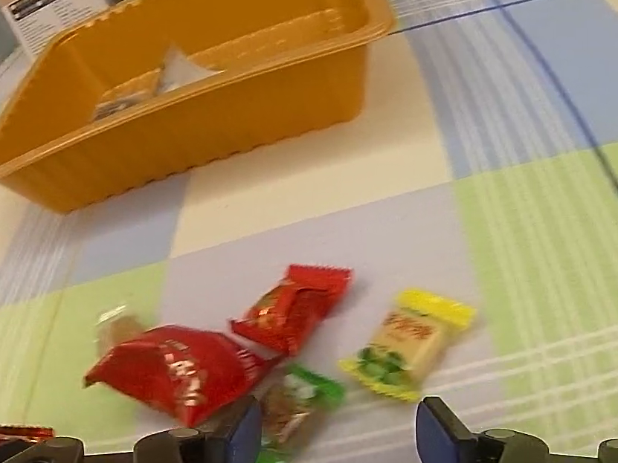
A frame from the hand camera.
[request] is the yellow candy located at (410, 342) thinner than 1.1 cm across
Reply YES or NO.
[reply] NO
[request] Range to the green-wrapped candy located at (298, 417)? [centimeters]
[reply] Roughly 18.4 cm.
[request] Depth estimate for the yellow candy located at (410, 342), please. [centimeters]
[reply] About 19.3 cm.
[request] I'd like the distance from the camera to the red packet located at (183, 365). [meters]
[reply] The depth is 0.186 m.
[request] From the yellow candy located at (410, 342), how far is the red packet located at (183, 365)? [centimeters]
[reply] Looks like 8.0 cm.
